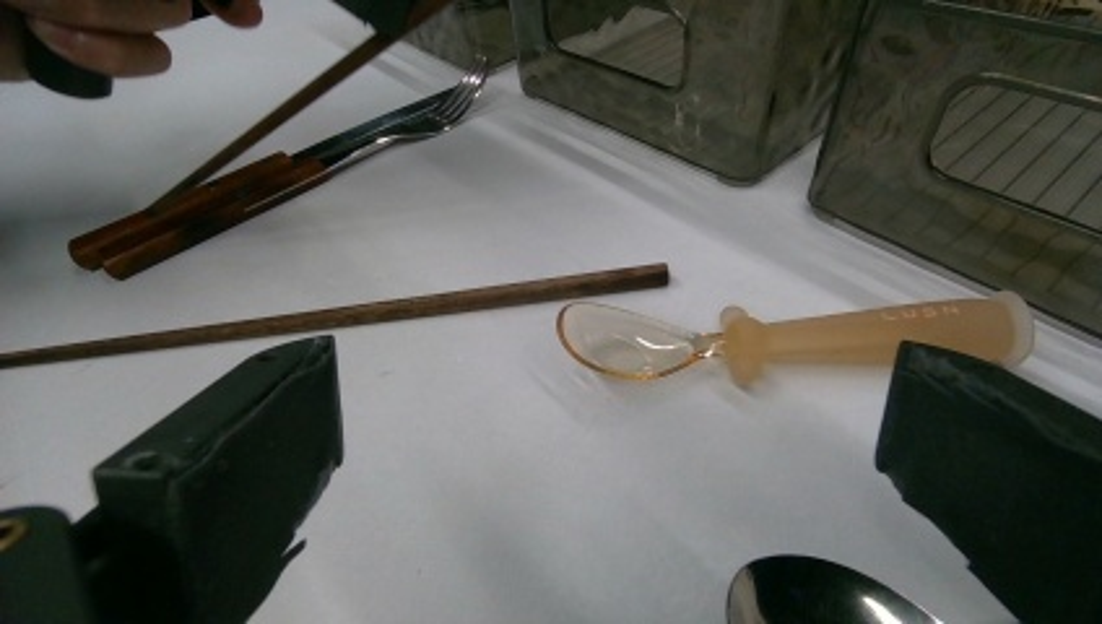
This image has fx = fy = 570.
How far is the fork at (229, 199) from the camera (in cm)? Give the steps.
Physical size ≈ 20.8 cm
Edge pixels: (85, 266), (482, 84)
Size in pixels = √((482 - 85)² + (266 - 84)²) = 437 px
Distance from the camera = focal length · physical size / size in pixels = 570 · 20.8 / 437 = 27.1 cm
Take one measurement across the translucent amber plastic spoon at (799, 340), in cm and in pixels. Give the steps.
Physical size ≈ 12.8 cm
Edge pixels: (565, 346), (1030, 335)
Size in pixels = √((1030 - 565)² + (346 - 335)²) = 465 px
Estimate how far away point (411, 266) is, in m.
0.22
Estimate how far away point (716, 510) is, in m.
0.14
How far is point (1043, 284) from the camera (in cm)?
16.6
